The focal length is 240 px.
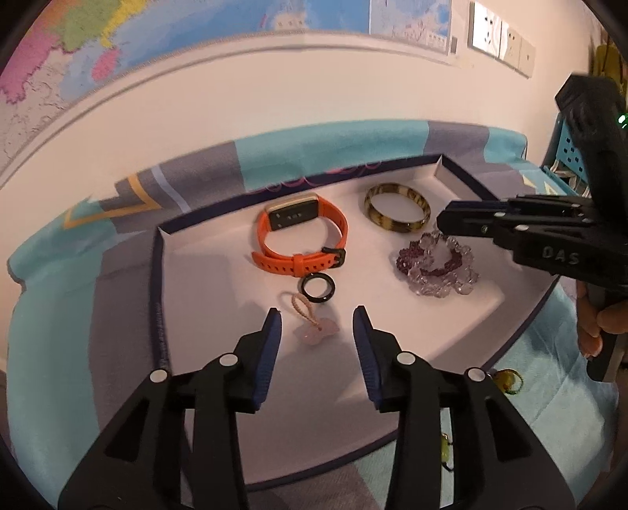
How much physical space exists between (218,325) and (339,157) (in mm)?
217

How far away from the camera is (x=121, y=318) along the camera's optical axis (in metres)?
0.14

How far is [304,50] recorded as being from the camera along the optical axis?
18.0 centimetres

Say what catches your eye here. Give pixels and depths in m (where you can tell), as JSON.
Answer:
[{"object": "pink pendant", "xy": [317, 332], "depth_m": 0.138}, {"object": "tray", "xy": [157, 298], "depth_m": 0.126}, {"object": "black ring", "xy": [317, 288]}, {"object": "orange watch", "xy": [302, 239], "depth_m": 0.186}, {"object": "mottled brown bangle", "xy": [397, 212]}]

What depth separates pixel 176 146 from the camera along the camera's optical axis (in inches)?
8.06

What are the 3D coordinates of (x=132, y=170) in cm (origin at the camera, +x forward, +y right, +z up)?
(19.6, -20.0, 8.9)

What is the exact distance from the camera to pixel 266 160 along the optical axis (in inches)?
9.22

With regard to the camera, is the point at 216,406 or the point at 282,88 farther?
the point at 282,88

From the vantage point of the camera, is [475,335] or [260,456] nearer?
[260,456]

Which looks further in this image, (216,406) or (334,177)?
(334,177)

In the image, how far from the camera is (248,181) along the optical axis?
9.62 inches

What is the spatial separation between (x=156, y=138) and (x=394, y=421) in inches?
12.07

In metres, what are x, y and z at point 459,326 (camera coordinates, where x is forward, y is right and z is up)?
(0.138, 0.097, -0.051)

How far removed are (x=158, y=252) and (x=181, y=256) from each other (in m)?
0.03

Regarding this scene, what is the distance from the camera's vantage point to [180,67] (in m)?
0.15

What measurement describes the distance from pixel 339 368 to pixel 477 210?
131 mm

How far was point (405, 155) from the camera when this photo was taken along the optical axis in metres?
0.29

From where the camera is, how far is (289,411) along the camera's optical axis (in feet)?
0.36
